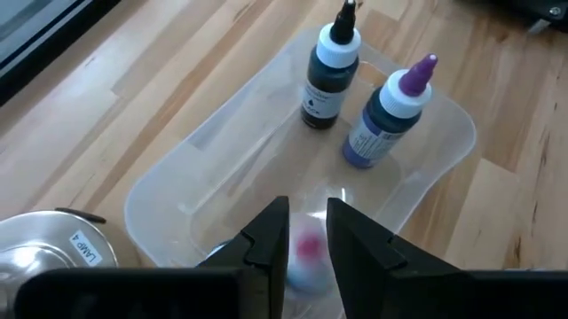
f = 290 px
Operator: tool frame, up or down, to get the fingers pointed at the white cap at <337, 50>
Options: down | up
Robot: up
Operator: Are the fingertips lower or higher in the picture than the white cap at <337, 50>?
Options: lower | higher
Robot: lower
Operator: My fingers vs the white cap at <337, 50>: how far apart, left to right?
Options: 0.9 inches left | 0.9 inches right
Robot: 0.9 inches right
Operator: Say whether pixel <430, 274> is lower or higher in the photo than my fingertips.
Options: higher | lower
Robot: lower
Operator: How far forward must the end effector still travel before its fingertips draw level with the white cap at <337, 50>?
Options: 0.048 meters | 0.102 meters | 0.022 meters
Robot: 0.102 meters
